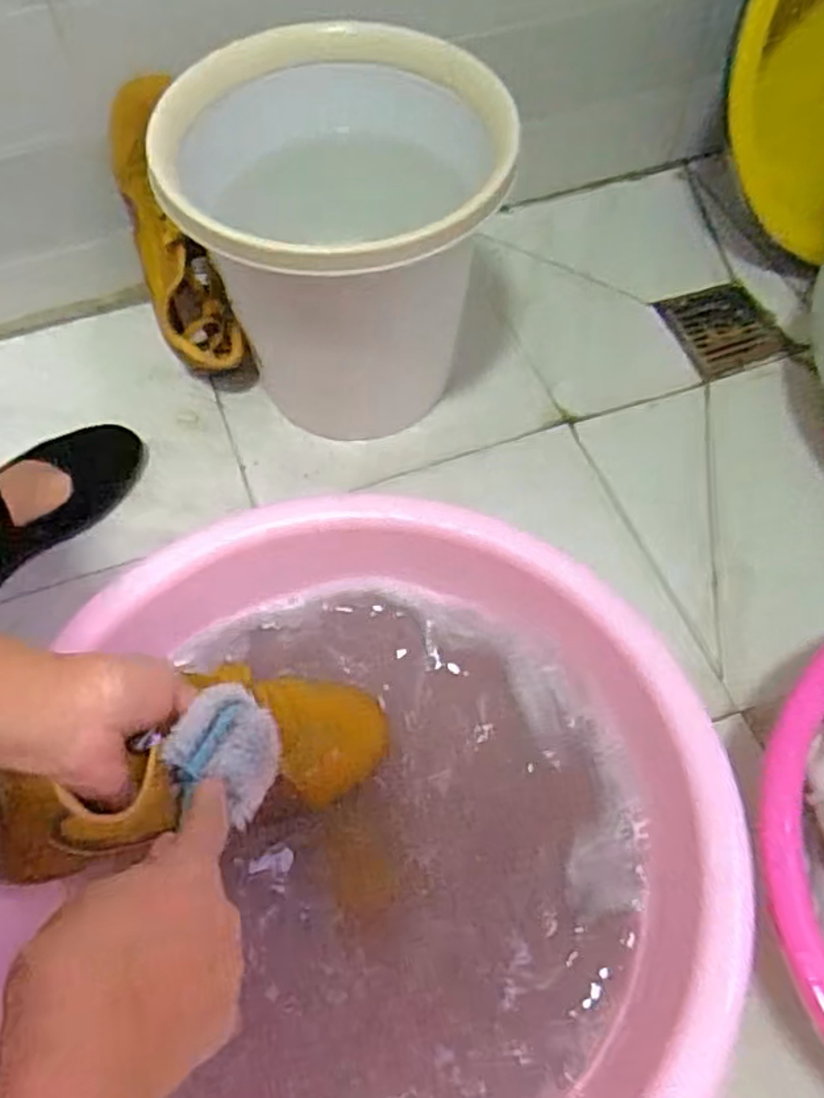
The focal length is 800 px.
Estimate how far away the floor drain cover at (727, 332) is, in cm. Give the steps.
Opposite edges: (652, 305), (803, 350)
Real size ≈ 15.9 cm
Size in pixels = √((803 − 652)² + (350 − 305)²) = 158 px
Depth = focal length × real size ÷ size in pixels = 800 × 15.9 ÷ 158 = 80.5 cm
